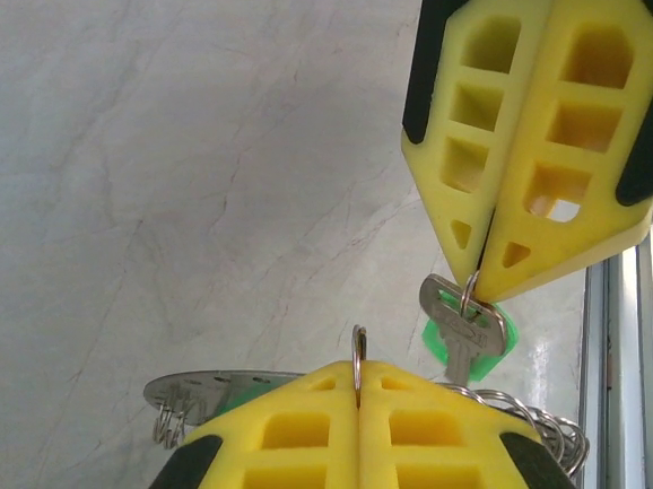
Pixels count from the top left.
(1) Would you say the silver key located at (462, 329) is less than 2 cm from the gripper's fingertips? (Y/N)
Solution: N
